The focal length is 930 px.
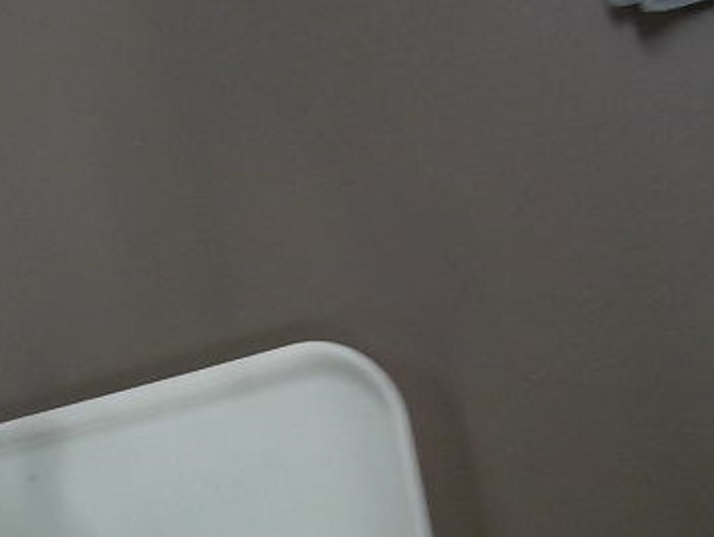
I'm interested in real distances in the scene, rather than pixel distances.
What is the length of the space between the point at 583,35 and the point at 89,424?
232 millimetres

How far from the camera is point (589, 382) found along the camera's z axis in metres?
0.30

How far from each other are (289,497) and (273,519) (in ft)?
0.03

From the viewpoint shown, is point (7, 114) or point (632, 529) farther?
point (7, 114)

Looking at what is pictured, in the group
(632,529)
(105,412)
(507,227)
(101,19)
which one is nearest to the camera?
(632,529)

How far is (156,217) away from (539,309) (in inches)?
6.00

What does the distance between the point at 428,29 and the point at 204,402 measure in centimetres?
15.8

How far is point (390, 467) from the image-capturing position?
0.32 metres

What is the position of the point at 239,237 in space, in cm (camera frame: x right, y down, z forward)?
(-4.4, -1.2, 35.2)

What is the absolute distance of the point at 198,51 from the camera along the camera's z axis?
0.37 m

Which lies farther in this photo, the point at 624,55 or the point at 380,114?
the point at 380,114

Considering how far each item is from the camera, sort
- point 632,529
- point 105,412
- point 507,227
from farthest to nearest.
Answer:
point 105,412 → point 507,227 → point 632,529

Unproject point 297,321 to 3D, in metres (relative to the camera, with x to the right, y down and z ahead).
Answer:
(-0.021, 0.019, 0.340)

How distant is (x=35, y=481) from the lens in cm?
36.8

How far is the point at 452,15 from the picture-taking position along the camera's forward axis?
33.3cm

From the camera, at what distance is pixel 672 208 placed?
303 mm

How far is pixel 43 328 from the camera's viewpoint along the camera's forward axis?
0.38 m

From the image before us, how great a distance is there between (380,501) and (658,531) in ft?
0.30

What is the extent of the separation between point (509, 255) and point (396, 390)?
2.39 inches

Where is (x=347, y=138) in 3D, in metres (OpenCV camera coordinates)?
(-0.003, -0.047, 0.341)

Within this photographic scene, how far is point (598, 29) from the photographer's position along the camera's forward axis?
0.32 meters

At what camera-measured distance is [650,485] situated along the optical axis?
29.4 cm

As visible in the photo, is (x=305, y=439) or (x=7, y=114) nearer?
(x=305, y=439)
